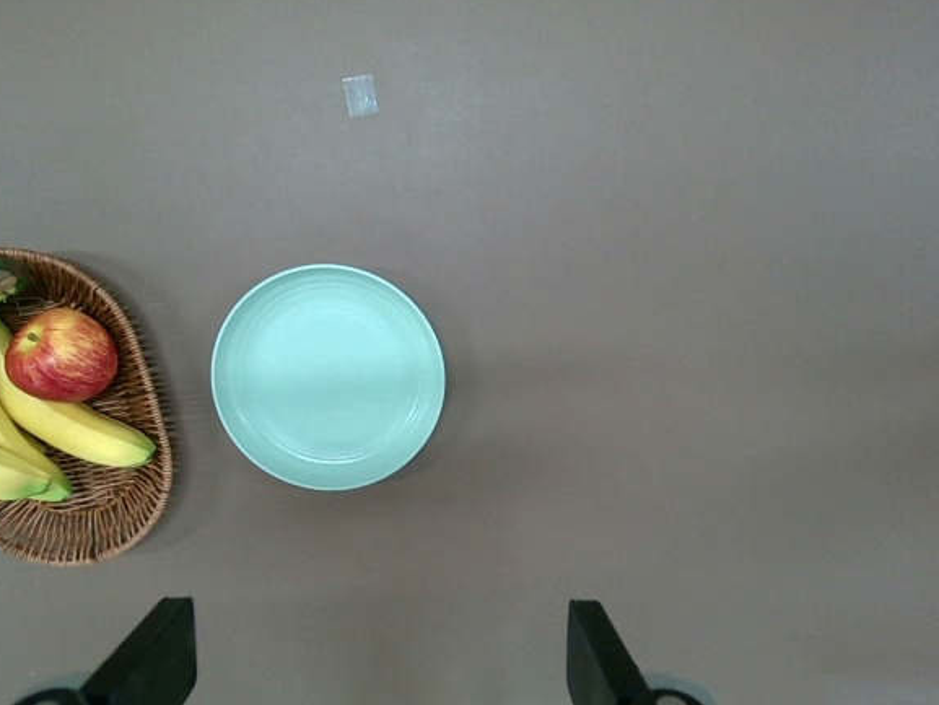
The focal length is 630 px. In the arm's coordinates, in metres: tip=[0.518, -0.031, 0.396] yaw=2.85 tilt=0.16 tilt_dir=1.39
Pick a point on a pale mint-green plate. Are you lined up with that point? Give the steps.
Pale mint-green plate: pixel (329, 376)
Going straight down, the gripper lands at: (402, 333)
Error right in the image ≈ -0.065 m
Error up in the image ≈ -0.037 m
Image right, in the arm's axes = (cos(yaw), sin(yaw)) = (cos(2.85), sin(2.85)) = (-0.958, 0.287)
Image up, in the arm's axes = (-sin(yaw), cos(yaw)) = (-0.287, -0.958)
Move = error right × image right + error up × image up = -0.065 × (-0.958, 0.287) + (-0.037) × (-0.287, -0.958) = (0.073, 0.017) m
Goal = tip + move = (0.518, -0.031) + (0.073, 0.017) = (0.591, -0.014) m
Distance to move = √(0.073² + 0.017²) = 0.075 m
Lined up (within 0.02 m)? 0.075 ≥ 0.02, so no
